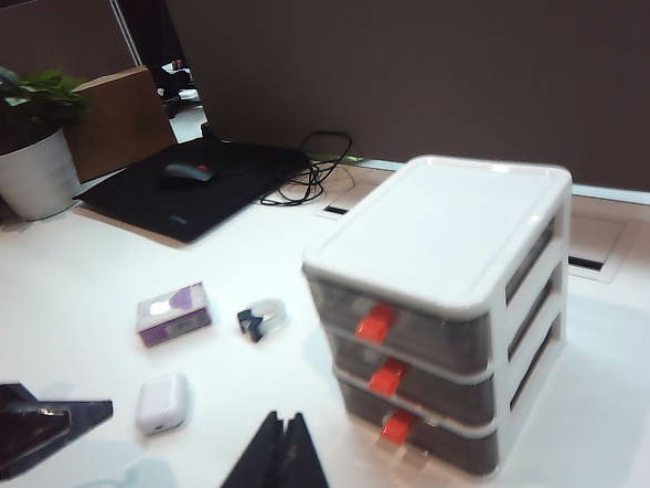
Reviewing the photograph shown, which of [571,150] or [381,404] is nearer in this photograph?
[381,404]

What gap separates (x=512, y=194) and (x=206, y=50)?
0.69 meters

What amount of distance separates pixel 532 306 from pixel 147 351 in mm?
389

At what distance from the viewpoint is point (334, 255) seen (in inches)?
12.91

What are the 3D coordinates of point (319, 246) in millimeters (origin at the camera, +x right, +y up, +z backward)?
(-4, -2, -341)

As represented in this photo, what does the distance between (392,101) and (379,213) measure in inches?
14.80

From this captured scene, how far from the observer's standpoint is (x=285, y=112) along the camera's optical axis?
839 millimetres

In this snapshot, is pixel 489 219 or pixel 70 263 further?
pixel 70 263

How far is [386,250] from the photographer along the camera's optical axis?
320 millimetres

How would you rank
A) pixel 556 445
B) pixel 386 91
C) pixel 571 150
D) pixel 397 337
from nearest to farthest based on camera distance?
1. pixel 397 337
2. pixel 556 445
3. pixel 571 150
4. pixel 386 91

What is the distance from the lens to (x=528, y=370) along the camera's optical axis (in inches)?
14.73

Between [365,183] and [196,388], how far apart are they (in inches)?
16.21

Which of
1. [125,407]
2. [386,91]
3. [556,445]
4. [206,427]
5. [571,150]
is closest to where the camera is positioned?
[556,445]

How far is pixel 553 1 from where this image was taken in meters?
0.49

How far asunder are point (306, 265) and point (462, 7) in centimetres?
39.0

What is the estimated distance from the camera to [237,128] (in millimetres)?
943

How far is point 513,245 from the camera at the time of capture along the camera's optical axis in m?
0.30

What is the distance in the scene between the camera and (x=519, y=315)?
32.0 centimetres

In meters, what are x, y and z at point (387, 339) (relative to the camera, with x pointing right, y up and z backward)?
(0.040, -0.060, -0.315)

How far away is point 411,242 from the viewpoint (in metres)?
0.32

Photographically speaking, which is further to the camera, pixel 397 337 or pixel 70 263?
pixel 70 263

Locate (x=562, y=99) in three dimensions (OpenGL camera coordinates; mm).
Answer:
(258, 157, -542)

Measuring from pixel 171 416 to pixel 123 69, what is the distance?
90.6 cm
